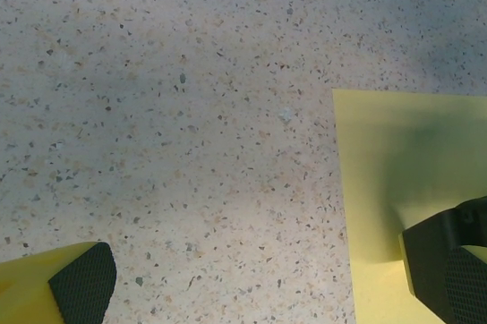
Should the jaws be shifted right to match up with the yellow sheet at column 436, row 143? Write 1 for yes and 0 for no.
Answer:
1
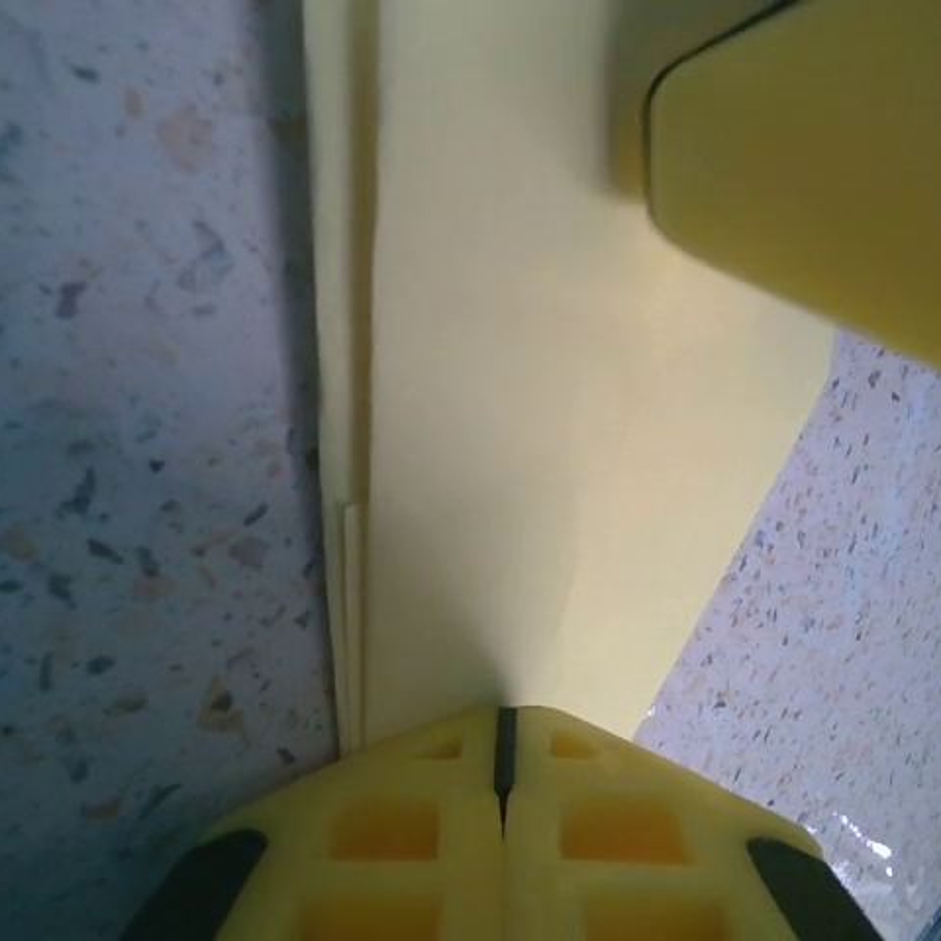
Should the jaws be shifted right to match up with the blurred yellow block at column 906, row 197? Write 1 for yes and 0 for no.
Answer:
1
